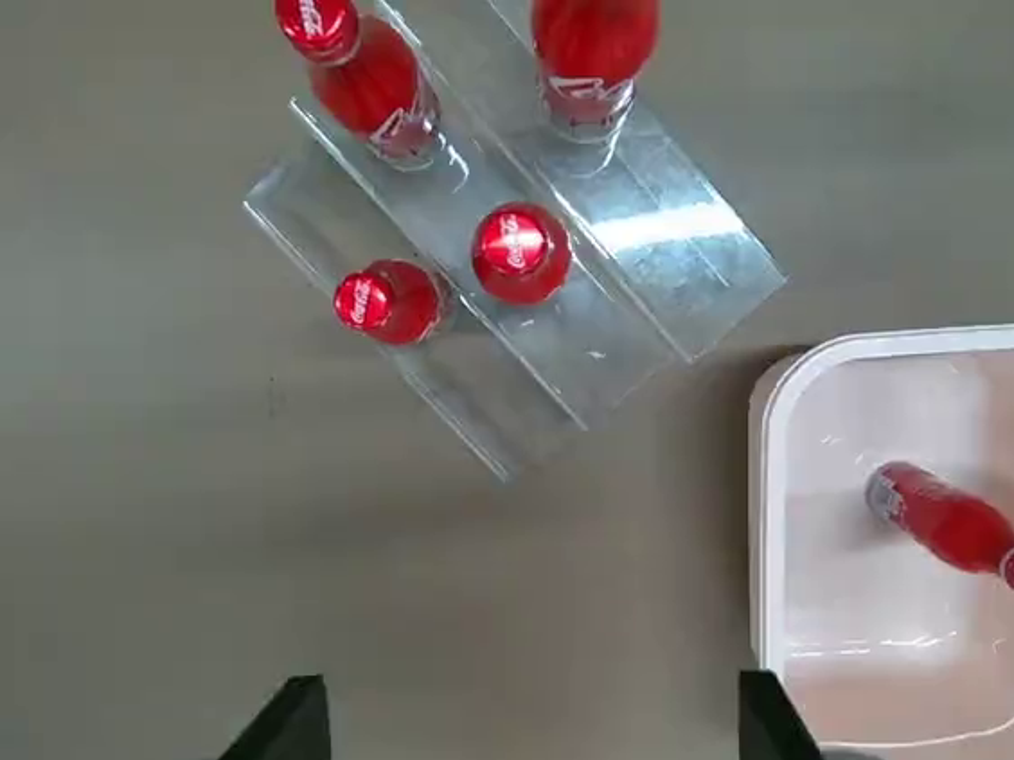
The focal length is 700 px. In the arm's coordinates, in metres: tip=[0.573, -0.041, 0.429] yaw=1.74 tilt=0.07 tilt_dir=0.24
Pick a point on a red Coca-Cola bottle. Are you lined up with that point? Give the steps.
Red Coca-Cola bottle: at (594, 44)
Where the gripper would land: (565, 407)
Gap right in the image ~ 0.017 m
Gap up in the image ~ 0.180 m
Image right, in the arm's axes = (cos(yaw), sin(yaw)) = (cos(1.74), sin(1.74)) = (-0.168, 0.986)
Image up, in the arm's axes = (-sin(yaw), cos(yaw)) = (-0.986, -0.168)
Move = gap right * image right + gap up * image up = 0.017 * (-0.168, 0.986) + 0.180 * (-0.986, -0.168) = (-0.180, -0.013) m
Goal = tip + move = (0.573, -0.041) + (-0.180, -0.013) = (0.393, -0.054) m
Distance to move = sqrt((-0.180)**2 + (-0.013)**2) = 0.180 m
Lined up (within 0.02 m)? 0.180 >= 0.02, so no
